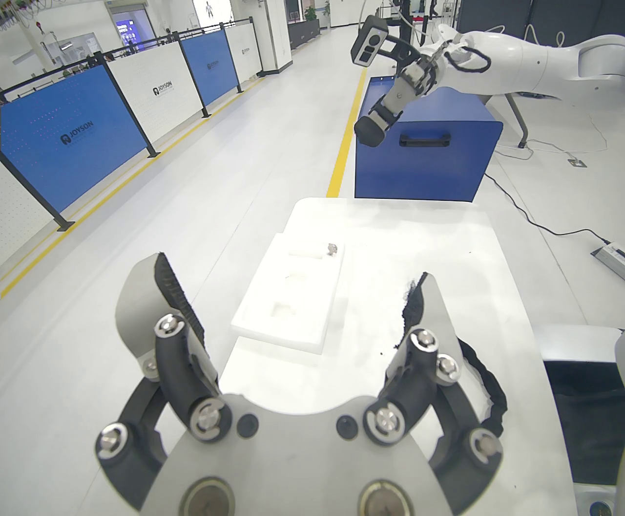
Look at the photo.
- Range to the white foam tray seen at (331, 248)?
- 0.62 metres.
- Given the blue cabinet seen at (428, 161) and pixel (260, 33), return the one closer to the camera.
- The blue cabinet seen at (428, 161).
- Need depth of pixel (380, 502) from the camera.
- 0.05 metres.
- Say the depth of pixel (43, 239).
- 2.13 metres.
